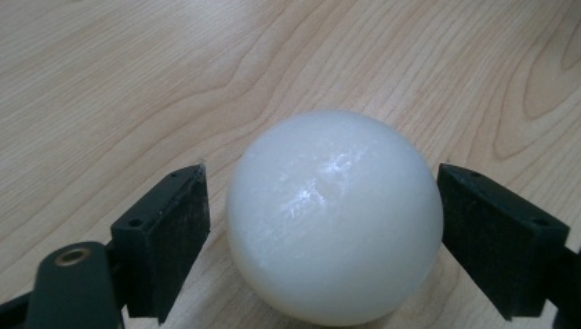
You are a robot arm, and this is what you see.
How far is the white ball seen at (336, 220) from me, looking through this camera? Somewhere near 8.1 centimeters.
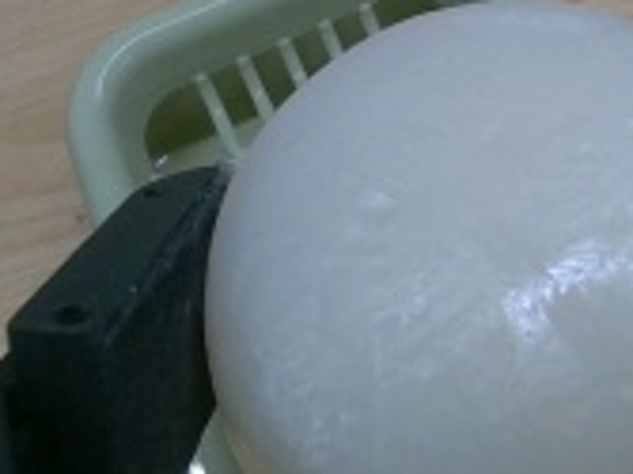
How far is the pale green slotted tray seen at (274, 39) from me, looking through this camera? Somewhere near 16.1 centimeters.
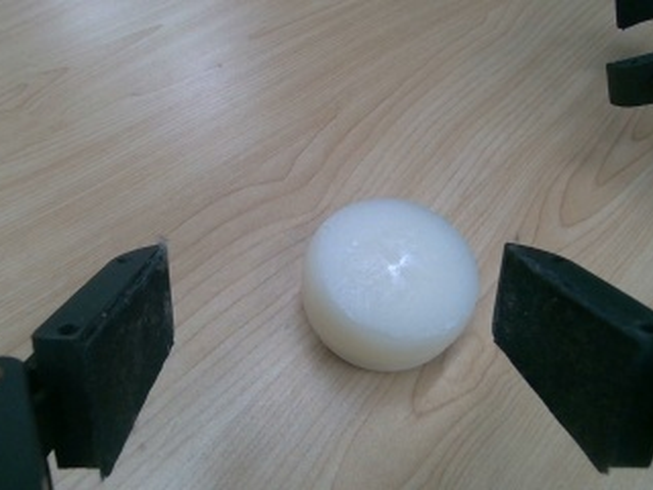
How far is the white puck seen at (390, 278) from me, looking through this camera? Somewhere near 15.8 centimeters.
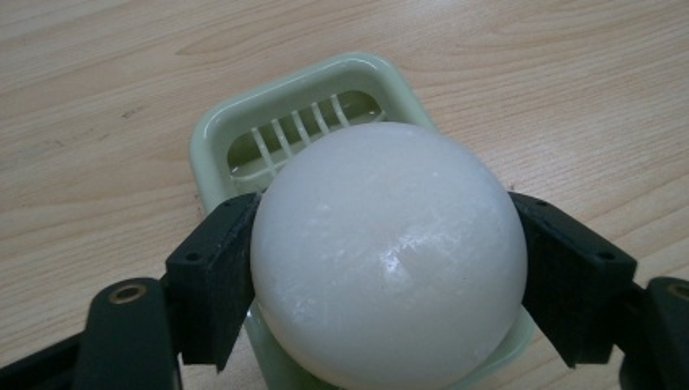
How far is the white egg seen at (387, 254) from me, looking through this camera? Somewhere near 6.9 centimeters.
